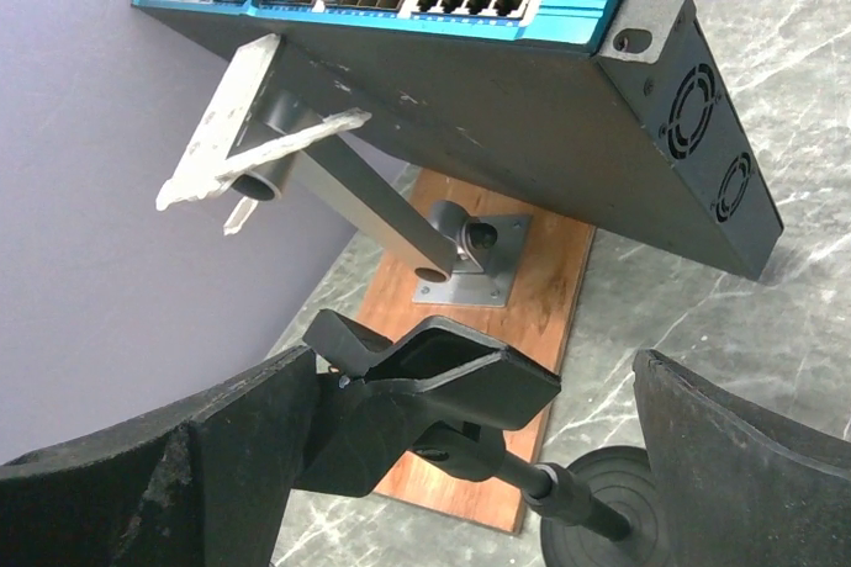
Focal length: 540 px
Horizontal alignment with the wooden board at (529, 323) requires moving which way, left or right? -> right
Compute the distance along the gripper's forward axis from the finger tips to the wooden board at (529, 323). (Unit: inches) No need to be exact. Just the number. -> 7
